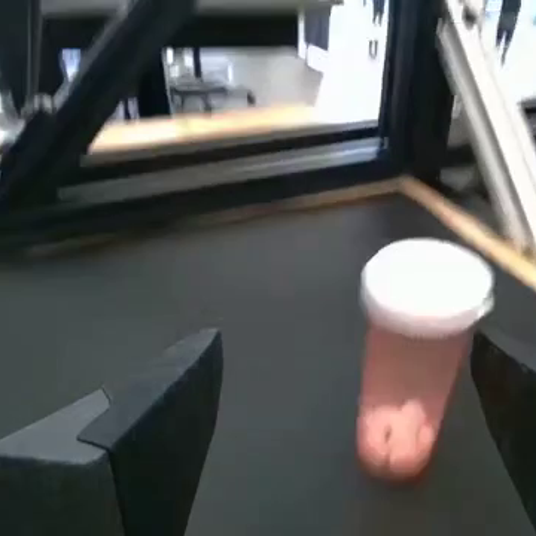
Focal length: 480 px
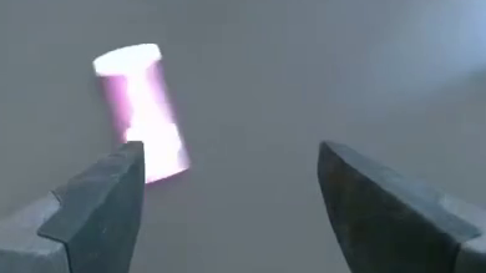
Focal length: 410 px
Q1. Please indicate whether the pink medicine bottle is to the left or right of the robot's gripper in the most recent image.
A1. Left

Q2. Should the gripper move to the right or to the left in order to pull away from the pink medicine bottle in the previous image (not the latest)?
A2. Left

